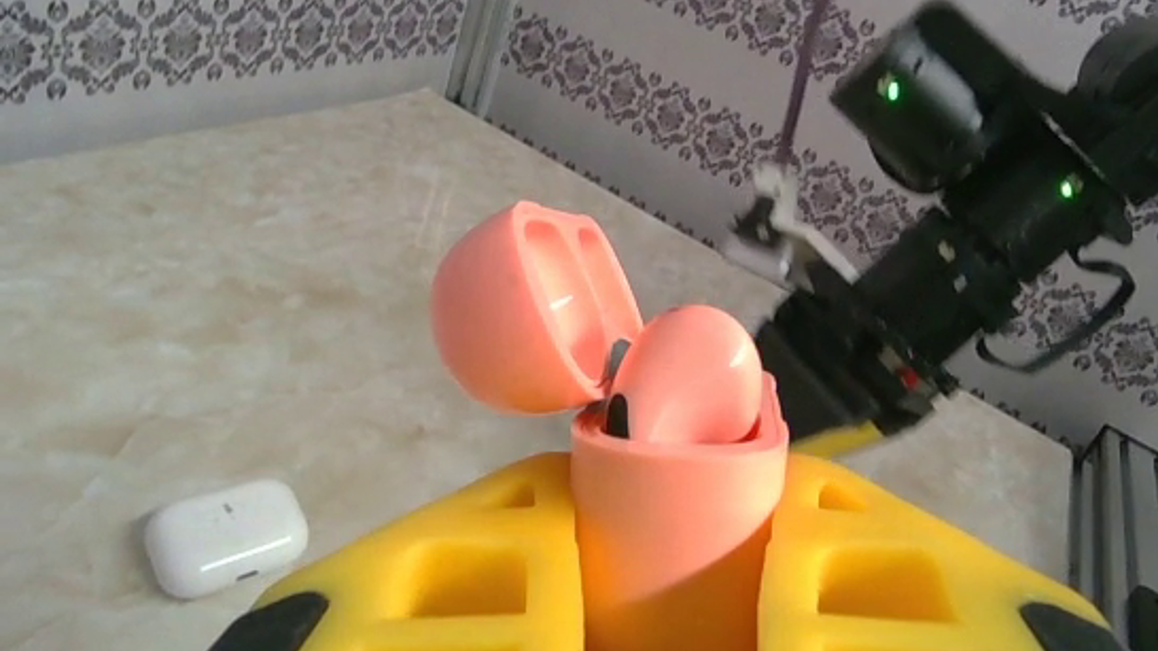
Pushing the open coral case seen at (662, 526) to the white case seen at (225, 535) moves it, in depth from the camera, farther
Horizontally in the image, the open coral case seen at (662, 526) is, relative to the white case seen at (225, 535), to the right.
